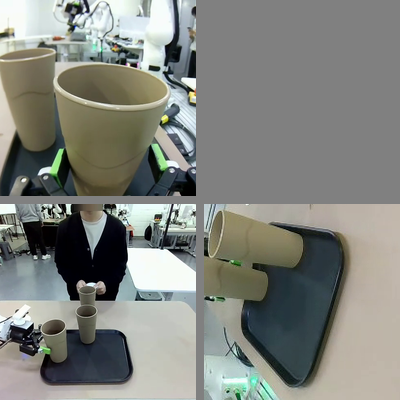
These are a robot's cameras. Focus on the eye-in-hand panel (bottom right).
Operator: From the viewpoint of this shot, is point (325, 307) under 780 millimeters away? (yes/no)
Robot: Yes
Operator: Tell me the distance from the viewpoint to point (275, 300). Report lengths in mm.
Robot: 709
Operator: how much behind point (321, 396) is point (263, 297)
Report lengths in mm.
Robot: 242
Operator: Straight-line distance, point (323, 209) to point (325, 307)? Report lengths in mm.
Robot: 175
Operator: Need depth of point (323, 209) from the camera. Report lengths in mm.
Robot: 600
